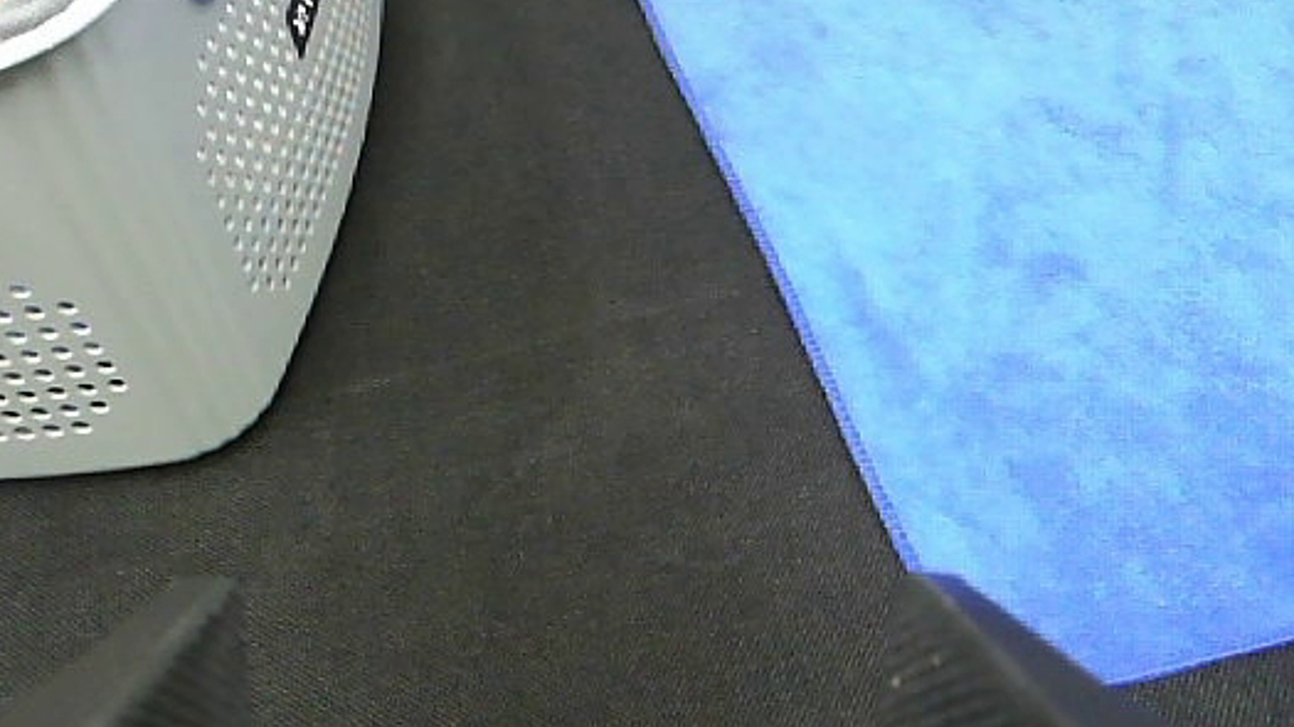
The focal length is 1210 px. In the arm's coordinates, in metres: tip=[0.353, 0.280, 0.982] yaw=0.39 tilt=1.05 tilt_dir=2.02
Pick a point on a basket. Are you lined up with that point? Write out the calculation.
Basket: at (114, 186)
Where the gripper would land if lowered vertically: below the image
Offset right in the image: about -0.139 m
Offset up in the image: about 0.209 m
Image right, in the arm's axes = (cos(yaw), sin(yaw)) = (cos(0.39), sin(0.39)) = (0.925, 0.380)
Image up, in the arm's axes = (-sin(yaw), cos(yaw)) = (-0.380, 0.925)
Move = offset right * image right + offset up * image up = -0.139 * (0.925, 0.380) + 0.209 * (-0.380, 0.925) = (-0.208, 0.141) m
Target = tip + move = (0.353, 0.280) + (-0.208, 0.141) = (0.145, 0.421) m
Distance to move = sqrt((-0.208)^2 + 0.141^2) = 0.251 m
Lined up (within 0.02 m)? 0.251 >= 0.02, so no
